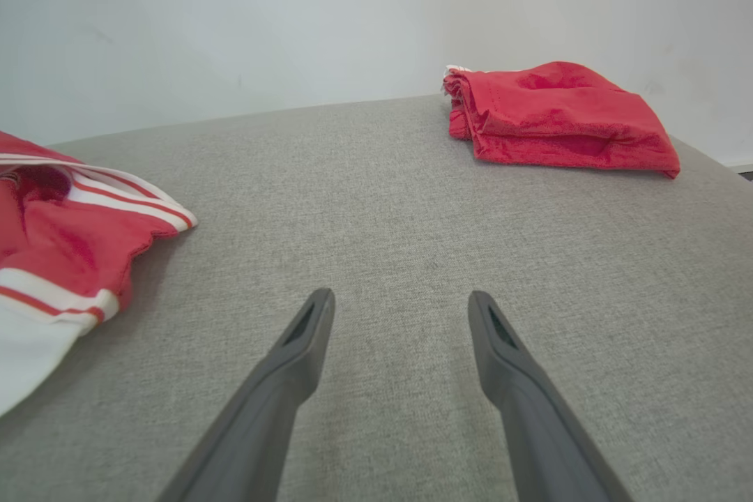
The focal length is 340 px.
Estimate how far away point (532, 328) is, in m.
0.151
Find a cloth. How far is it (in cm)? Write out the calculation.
Location: (543, 116)
Edges: (452, 105), (660, 123)
Span in pixels = sqrt((660 - 452)**2 + (123 - 105)**2) = 209 px
True span ~ 14.9 cm
Depth = focal length * true span / span in pixels = 340 * 14.9 / 209 = 24.2 cm
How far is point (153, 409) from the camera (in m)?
0.127
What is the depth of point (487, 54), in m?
0.536
